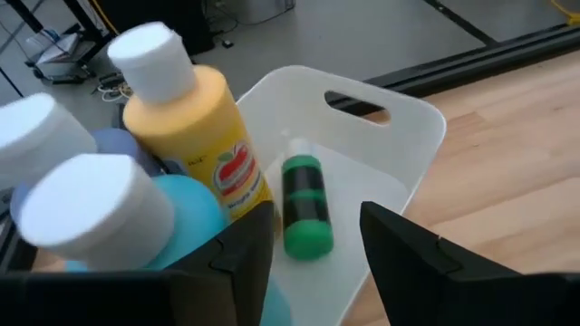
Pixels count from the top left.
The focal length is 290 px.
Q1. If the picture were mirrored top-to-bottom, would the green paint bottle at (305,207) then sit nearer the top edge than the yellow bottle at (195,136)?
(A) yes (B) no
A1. A

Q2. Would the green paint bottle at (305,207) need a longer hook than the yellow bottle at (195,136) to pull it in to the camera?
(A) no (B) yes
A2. B

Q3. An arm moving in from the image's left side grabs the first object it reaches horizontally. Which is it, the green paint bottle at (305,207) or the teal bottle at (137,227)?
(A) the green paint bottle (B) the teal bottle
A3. B

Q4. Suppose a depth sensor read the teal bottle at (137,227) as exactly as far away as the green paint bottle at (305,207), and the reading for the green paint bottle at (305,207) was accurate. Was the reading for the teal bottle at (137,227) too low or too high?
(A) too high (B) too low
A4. A

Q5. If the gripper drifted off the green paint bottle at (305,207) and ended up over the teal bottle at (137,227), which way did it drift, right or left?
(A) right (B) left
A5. B

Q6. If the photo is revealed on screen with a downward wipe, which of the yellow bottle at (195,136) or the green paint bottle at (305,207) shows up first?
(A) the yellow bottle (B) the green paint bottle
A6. A

